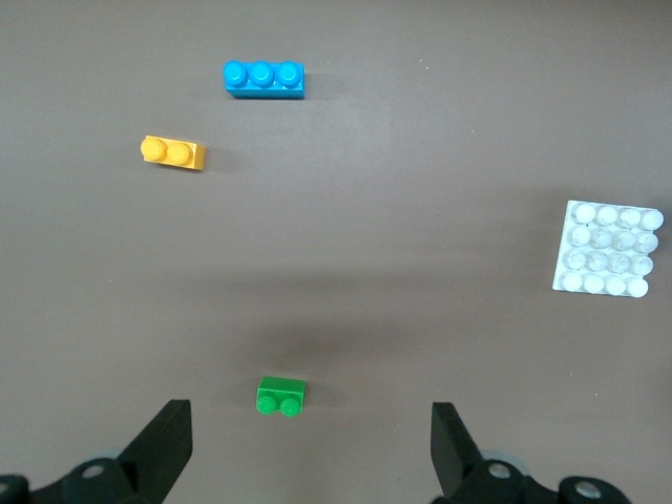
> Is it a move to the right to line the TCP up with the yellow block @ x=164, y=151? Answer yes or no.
No
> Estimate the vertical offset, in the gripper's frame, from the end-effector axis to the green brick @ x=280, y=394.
Move the gripper 162 millimetres down.
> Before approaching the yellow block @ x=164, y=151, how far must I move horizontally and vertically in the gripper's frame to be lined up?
It's 200 millimetres left and 159 millimetres up.
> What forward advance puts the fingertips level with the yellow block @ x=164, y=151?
The yellow block @ x=164, y=151 is 337 millimetres ahead.
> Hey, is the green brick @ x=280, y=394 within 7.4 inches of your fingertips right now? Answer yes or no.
No
